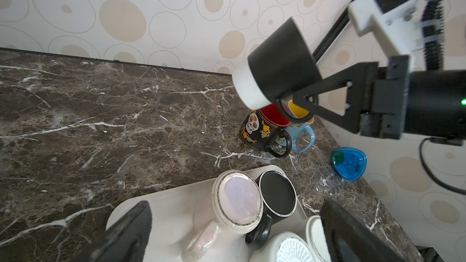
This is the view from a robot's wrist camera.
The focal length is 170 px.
Which of the two, the glossy black loop handle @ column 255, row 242 or the tray @ column 172, row 203, is farther from the gripper's fingertips right now?
A. the glossy black loop handle
B. the tray
Answer: B
The white mug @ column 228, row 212 left of the hand?
A. Yes
B. No
Answer: A
